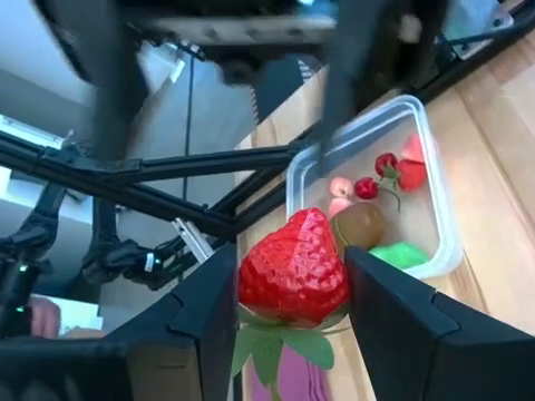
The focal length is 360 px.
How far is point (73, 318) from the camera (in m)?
3.185
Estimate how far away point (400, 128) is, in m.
0.404
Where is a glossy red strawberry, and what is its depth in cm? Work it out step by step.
Pixel: (293, 287)
Edges: (253, 311), (334, 246)
Span in the image = √((334 − 253)² + (311 − 246)²) = 104 px
Physical span ≈ 2.8 cm
Distance = focal length × physical span / span in the image = 360 × 2.8 / 104 = 9.7 cm
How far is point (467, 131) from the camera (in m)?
0.343
